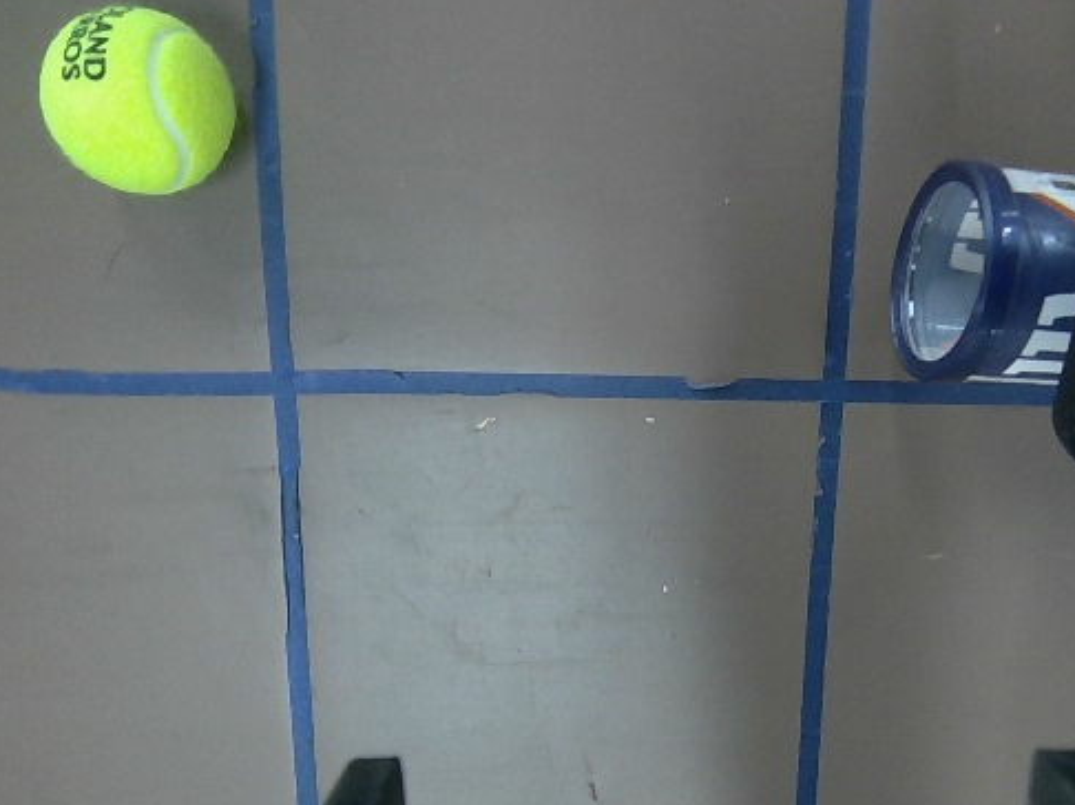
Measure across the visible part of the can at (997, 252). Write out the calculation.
True size ~ 7.1 cm
Endpoints: (981, 378), (1009, 170)
Size in pixels = sqrt((1009 - 981)**2 + (378 - 170)**2) = 210 px
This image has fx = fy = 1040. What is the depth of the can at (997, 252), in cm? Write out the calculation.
Depth = focal length * true size / size in pixels = 1040 * 7.1 / 210 = 35.2 cm
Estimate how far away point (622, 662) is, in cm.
47.5
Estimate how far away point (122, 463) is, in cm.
45.2
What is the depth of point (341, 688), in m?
0.478
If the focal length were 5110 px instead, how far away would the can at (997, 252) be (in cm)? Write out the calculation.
Depth = focal length * true size / size in pixels = 5110 * 7.1 / 210 = 172.8 cm
